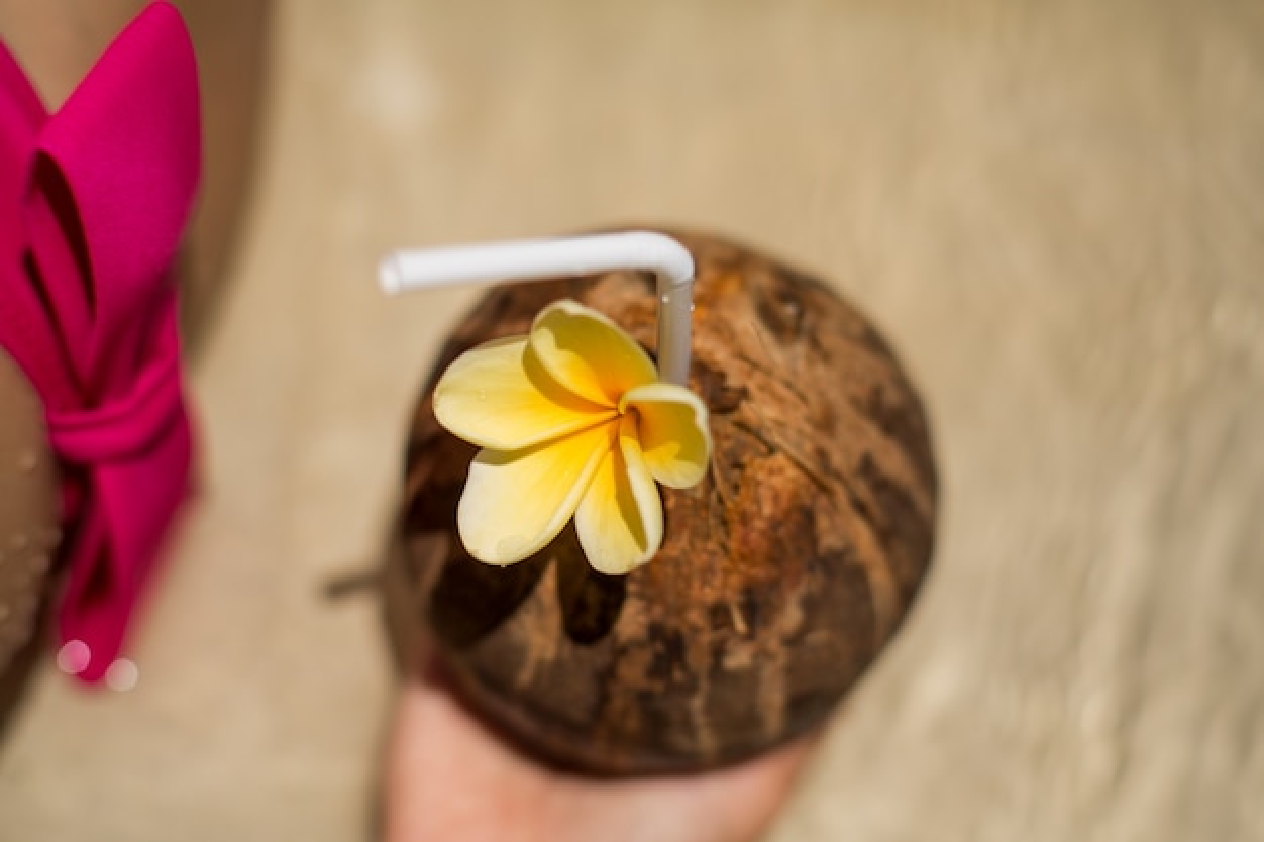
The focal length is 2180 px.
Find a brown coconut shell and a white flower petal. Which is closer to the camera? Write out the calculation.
Brown coconut shell: pixel (723, 552), depth ~ 48.6 cm
White flower petal: pixel (507, 400), depth ~ 43.7 cm
Depths: 43.7 < 48.6
Closer to the camera: white flower petal
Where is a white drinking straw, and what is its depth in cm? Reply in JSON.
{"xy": [564, 263], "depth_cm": 41.7}
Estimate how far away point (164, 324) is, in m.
0.578
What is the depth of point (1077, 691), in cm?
67.2
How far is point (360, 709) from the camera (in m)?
0.676
